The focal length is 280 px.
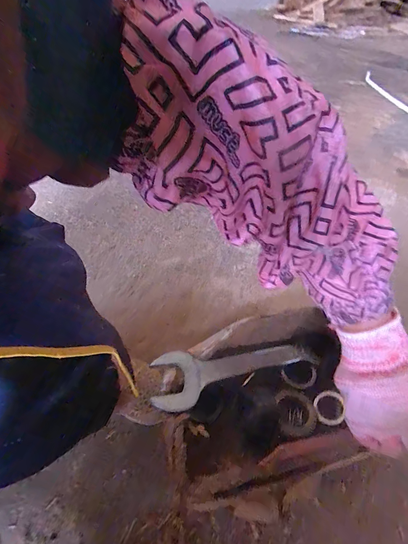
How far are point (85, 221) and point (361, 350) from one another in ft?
2.588

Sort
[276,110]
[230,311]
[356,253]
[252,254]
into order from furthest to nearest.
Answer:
[252,254], [230,311], [356,253], [276,110]

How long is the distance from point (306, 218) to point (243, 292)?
0.440 m

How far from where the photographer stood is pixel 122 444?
457mm

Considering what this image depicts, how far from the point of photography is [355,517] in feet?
1.227

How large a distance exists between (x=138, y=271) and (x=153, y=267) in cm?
3.9

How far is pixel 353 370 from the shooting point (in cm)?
27.0

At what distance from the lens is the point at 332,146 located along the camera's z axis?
6.96 inches

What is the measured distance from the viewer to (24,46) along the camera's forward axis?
121mm

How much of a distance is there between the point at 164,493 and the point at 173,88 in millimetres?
493

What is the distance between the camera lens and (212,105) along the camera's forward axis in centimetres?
14.9

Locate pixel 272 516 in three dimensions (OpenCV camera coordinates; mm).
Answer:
(96, 336, 386)

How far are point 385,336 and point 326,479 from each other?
0.937 ft

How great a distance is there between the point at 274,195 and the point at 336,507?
1.487ft

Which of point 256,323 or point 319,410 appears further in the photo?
point 256,323

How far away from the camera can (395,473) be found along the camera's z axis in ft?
1.289

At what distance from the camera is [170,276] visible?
699mm

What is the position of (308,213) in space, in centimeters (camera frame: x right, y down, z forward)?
(7.5, -4.2, 20.0)

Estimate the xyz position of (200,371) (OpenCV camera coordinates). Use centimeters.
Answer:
(-0.4, 15.9, 45.7)

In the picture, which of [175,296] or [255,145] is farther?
[175,296]

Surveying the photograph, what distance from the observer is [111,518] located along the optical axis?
401 mm

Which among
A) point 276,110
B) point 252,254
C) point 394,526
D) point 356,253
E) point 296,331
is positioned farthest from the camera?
point 252,254

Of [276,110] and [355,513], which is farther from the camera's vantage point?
[355,513]
